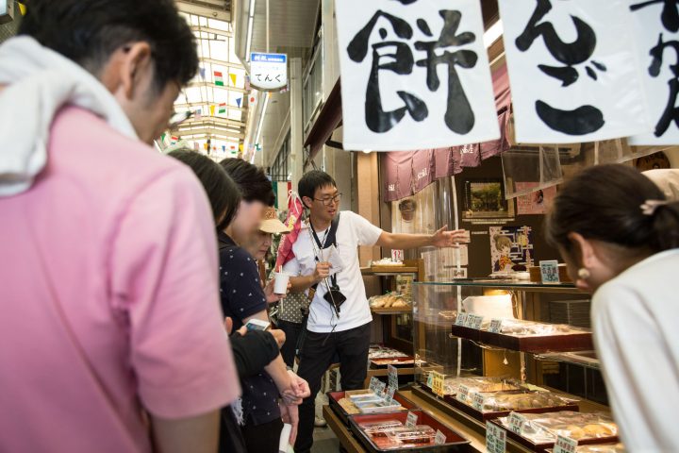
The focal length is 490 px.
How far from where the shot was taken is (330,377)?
19.7 feet

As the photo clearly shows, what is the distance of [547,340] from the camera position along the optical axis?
2.57m

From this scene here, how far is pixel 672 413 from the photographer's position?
1.10m

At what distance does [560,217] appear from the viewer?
59.6 inches

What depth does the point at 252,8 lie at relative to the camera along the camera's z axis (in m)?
8.39

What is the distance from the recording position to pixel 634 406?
1156 mm

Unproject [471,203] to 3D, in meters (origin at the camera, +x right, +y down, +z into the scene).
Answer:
(2.03, -0.35, 7.43)

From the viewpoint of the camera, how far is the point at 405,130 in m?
1.72

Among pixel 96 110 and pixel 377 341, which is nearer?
pixel 96 110

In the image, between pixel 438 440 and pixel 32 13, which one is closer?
pixel 32 13

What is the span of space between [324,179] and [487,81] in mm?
2452

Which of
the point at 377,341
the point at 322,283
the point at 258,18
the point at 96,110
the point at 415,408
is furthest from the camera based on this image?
the point at 258,18

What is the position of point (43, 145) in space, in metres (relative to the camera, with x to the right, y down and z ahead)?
(-0.45, -0.12, 0.74)

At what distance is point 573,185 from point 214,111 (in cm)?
1631

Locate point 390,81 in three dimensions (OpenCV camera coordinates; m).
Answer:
(0.19, -0.52, 1.76)

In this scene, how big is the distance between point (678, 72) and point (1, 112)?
7.15 ft

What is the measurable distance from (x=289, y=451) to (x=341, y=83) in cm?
148

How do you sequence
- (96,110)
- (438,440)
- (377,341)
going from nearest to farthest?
(96,110) < (438,440) < (377,341)

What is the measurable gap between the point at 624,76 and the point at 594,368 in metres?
1.54

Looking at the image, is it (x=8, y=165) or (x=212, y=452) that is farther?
(x=212, y=452)

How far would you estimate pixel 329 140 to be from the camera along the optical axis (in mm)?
5906

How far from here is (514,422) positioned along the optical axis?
2.47 m

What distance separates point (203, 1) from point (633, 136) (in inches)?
415
